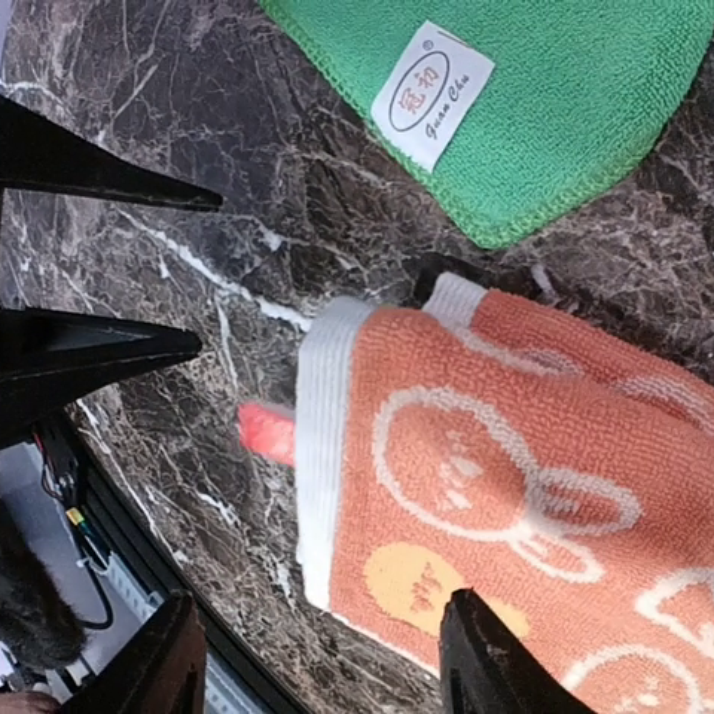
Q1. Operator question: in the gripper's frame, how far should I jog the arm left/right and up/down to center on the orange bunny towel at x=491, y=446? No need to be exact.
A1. right by 36 mm, up by 25 mm

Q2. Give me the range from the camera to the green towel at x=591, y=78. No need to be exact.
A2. approximately 93 mm

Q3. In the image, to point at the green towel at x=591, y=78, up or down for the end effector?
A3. up

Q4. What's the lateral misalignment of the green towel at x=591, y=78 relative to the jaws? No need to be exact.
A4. right by 61 mm

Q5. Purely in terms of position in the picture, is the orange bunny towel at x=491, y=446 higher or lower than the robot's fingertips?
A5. higher

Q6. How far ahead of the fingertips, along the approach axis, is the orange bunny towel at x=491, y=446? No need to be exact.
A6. approximately 24 mm

